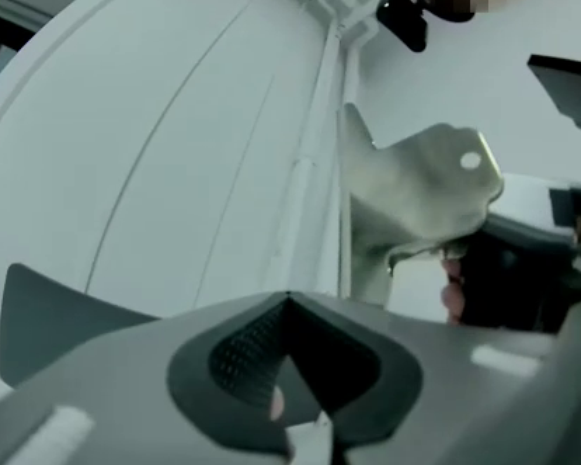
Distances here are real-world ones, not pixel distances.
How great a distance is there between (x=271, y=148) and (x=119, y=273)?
647mm

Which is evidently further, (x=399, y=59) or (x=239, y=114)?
(x=399, y=59)

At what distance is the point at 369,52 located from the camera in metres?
1.228

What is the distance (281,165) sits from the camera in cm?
78.1

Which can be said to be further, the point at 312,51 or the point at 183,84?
the point at 312,51

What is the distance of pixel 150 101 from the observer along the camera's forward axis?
0.497 metres

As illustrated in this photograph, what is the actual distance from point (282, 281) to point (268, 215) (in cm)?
23.2

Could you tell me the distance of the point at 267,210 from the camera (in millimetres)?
739

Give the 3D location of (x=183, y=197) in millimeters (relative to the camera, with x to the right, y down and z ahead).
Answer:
(-316, -95, 573)

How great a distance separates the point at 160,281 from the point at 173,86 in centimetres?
62.1

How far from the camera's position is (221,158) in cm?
64.1

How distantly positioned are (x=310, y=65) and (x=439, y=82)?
696 millimetres

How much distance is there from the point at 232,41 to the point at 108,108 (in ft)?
1.955

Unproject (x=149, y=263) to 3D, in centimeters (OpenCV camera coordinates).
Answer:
(-38.0, 9.8, 52.0)

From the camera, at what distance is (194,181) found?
59.3 centimetres

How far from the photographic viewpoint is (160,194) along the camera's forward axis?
0.535 meters

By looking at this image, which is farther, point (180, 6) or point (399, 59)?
point (399, 59)

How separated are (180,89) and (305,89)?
607 millimetres

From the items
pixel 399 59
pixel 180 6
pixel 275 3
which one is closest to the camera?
pixel 180 6

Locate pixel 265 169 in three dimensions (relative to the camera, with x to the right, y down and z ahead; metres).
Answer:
(-0.089, -0.229, 0.742)

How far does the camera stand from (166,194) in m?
0.544

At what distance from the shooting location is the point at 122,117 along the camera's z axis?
0.453 meters

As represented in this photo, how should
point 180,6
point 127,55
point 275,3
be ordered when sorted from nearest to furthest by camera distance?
point 127,55
point 180,6
point 275,3
